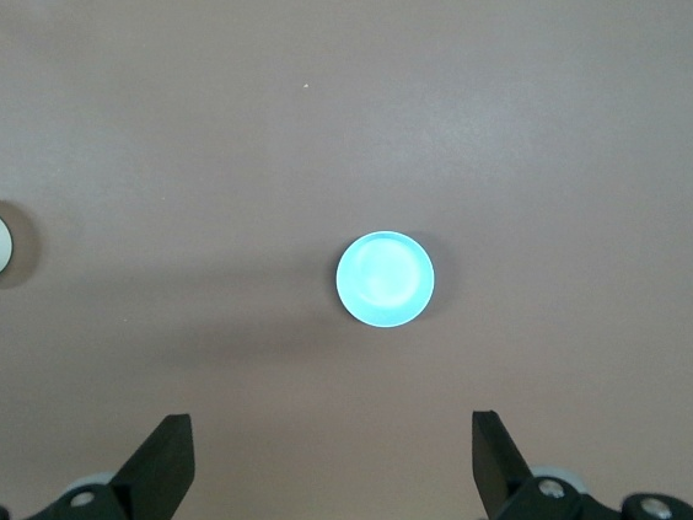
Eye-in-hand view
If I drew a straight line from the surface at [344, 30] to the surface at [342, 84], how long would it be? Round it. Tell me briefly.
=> ~7 cm
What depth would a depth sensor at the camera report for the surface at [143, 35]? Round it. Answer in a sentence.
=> It's about 61 cm away.
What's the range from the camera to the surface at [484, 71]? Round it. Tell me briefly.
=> Approximately 58 cm.
